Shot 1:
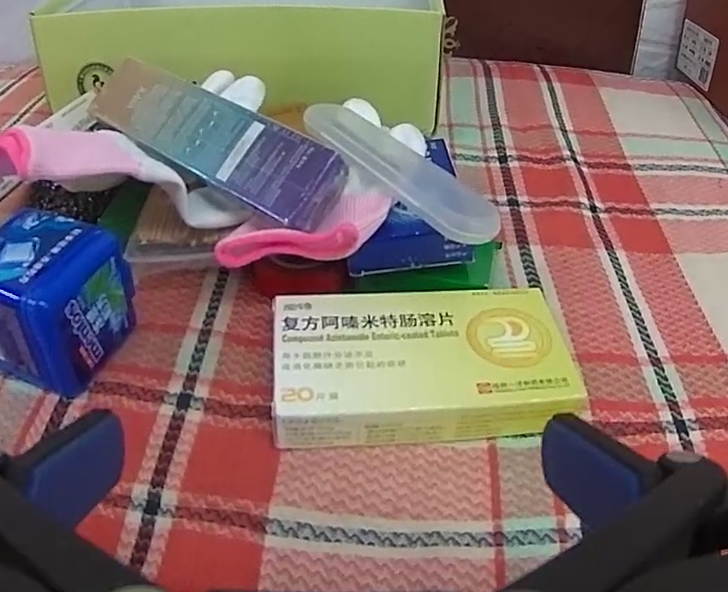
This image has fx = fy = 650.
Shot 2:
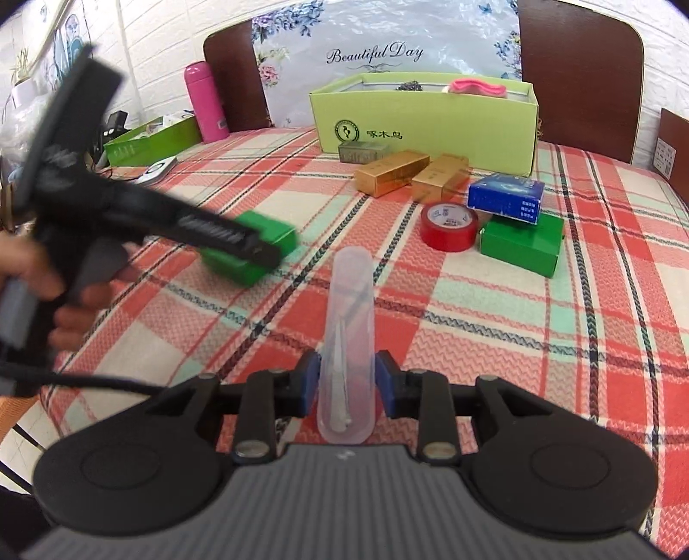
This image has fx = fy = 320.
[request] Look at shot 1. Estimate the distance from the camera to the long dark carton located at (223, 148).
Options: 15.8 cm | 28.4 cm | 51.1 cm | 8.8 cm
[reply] 28.4 cm
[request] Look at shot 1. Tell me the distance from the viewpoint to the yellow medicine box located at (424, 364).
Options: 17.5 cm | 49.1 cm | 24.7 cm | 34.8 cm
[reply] 24.7 cm
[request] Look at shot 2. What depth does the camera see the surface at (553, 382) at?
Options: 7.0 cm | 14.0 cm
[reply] 14.0 cm
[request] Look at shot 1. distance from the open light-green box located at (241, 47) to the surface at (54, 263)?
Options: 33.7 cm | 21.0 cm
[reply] 21.0 cm
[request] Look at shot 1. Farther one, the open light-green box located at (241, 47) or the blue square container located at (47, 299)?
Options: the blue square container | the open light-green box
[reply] the open light-green box
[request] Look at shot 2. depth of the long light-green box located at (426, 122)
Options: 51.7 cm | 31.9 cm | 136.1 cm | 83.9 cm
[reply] 31.9 cm
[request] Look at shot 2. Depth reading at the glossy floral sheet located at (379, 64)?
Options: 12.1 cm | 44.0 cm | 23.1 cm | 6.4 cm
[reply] 44.0 cm
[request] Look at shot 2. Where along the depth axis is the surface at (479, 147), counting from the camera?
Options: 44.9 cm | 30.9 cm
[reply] 30.9 cm
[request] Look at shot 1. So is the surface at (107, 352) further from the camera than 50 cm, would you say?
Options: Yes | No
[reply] No
